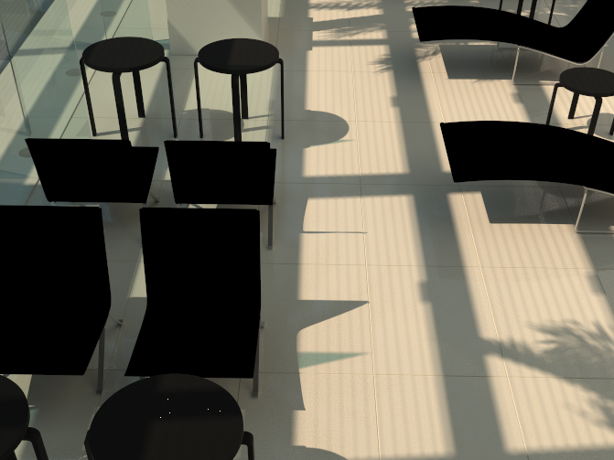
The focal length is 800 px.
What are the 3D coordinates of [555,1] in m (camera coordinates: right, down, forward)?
(3.10, -2.81, 10.43)

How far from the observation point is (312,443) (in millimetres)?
4362

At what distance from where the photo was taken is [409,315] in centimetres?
532

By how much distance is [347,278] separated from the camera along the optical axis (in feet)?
18.5

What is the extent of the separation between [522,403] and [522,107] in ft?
13.3

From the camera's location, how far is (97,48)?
703cm

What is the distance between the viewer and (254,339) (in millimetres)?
4644

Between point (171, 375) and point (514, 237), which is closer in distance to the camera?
point (171, 375)

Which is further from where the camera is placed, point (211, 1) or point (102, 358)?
point (211, 1)

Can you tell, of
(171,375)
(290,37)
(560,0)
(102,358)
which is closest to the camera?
(171,375)

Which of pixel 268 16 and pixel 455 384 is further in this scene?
pixel 268 16

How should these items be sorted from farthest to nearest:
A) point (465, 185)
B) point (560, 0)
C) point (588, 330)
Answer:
1. point (560, 0)
2. point (465, 185)
3. point (588, 330)

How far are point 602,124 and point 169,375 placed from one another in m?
5.46

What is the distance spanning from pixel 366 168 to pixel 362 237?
1.03 m

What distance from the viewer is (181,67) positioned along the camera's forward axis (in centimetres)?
866

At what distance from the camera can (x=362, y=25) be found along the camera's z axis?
9.70m

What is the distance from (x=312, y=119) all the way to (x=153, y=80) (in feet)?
5.99

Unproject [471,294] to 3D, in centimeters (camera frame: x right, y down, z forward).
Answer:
(114, 45, 551)

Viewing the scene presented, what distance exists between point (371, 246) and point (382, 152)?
57.2 inches

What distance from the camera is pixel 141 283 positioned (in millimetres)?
5567

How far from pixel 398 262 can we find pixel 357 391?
4.52ft

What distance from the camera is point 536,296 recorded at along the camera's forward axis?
5492mm

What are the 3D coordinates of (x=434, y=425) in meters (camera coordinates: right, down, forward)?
(0.73, 1.12, 4.49)
